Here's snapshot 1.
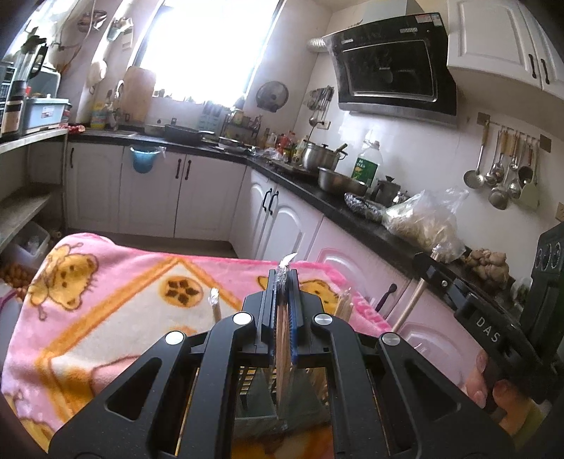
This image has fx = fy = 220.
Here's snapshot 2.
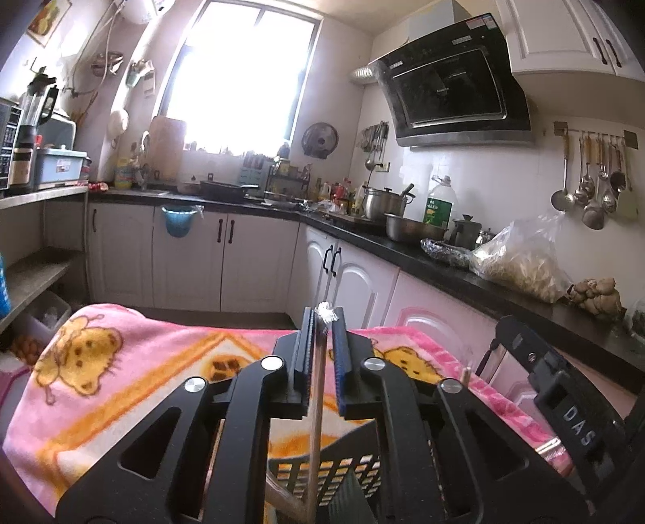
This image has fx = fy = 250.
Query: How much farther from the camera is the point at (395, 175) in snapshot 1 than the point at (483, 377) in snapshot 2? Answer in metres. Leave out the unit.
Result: 0.7
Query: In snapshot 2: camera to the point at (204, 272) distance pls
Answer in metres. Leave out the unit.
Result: 1.3
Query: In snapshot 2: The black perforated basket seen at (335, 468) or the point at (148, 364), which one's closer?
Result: black perforated basket seen at (335, 468)
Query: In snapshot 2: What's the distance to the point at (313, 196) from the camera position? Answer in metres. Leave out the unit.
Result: 1.8
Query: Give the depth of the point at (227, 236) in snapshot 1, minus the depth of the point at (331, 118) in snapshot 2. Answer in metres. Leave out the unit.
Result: -0.3
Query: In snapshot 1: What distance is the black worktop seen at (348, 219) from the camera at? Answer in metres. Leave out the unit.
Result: 0.6
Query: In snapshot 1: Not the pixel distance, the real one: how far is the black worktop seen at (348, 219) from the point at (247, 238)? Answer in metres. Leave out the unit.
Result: 0.8
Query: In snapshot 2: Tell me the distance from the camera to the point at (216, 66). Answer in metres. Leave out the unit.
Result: 1.4
